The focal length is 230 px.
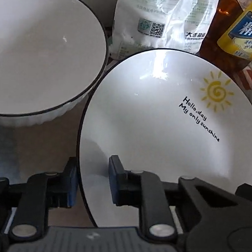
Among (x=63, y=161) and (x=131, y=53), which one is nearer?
(x=63, y=161)

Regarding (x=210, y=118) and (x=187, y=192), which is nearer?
(x=187, y=192)

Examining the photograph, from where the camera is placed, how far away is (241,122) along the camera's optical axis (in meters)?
0.228

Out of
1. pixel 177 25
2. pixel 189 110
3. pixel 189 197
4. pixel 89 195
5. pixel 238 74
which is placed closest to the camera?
pixel 189 197

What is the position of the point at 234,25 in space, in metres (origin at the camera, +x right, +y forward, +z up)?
(0.125, 0.223, 0.107)

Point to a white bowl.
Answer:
(20, 49)

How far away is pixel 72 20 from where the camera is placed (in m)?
0.163

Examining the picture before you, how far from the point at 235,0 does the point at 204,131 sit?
0.153 metres

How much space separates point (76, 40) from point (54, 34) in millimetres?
21

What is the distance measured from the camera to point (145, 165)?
0.185 m

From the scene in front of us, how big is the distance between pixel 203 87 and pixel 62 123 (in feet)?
0.475

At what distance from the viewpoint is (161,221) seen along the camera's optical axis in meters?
0.069

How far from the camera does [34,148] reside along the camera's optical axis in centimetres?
16.4

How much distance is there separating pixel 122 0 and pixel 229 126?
162mm

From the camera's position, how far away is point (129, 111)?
0.633 ft

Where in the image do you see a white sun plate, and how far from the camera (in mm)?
(168,128), 212 mm

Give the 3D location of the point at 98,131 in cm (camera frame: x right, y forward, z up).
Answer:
(-2.0, 17.0, -0.4)

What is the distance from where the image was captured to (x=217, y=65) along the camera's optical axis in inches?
11.06

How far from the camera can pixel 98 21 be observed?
0.158 m
